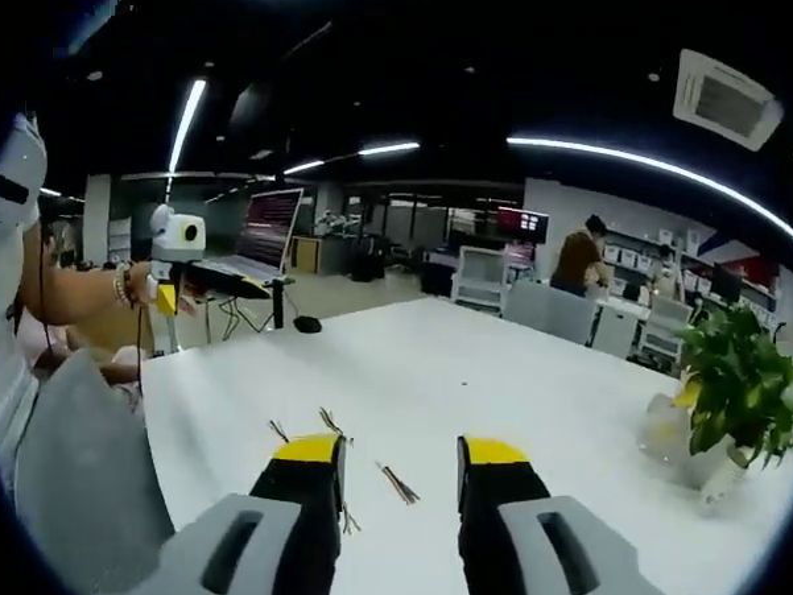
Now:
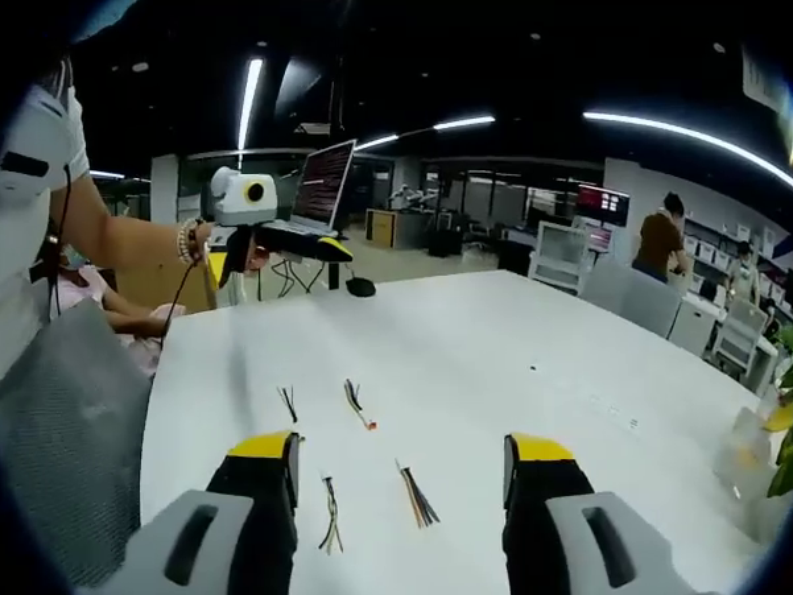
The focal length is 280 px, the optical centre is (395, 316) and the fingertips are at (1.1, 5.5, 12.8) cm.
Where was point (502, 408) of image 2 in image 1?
[451, 418]
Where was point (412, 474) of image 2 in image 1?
[391, 470]
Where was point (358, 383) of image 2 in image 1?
[330, 409]
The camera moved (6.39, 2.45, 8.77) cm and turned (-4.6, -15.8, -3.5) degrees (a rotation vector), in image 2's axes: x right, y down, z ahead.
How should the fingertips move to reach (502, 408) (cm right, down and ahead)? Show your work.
In image 1: (451, 418)
Lens distortion: too large to triangulate
Depth by eye ≈ 34.9 cm
Right of the camera ≈ 14.6 cm
Down from the camera ≈ 12.7 cm
Offset = (right, down, depth) − fingertips = (14.6, 12.7, 34.9) − (1.1, 5.5, 12.8) = (13.5, 7.2, 22.1) cm
Between the fingers? no
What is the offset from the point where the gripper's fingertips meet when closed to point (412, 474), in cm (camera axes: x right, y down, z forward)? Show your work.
In image 1: (391, 470)
Lens distortion: too large to triangulate
Depth by eye ≈ 25.1 cm
Right of the camera ≈ 1.7 cm
Down from the camera ≈ 16.1 cm
Offset = (right, down, depth) − fingertips = (1.7, 16.1, 25.1) − (1.1, 5.5, 12.8) = (0.6, 10.6, 12.3) cm
Between the fingers? no
